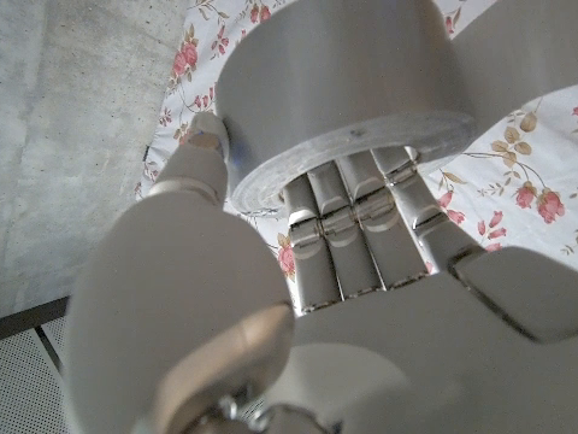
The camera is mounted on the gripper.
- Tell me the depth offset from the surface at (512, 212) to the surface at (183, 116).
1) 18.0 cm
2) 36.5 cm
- 2)
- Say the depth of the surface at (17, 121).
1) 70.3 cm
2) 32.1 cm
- 1)
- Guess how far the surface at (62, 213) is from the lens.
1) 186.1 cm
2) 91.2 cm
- 2)
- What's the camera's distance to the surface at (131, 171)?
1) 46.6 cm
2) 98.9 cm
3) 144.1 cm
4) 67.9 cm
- 2)
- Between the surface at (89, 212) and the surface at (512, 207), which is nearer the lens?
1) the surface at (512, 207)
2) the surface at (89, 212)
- 1)
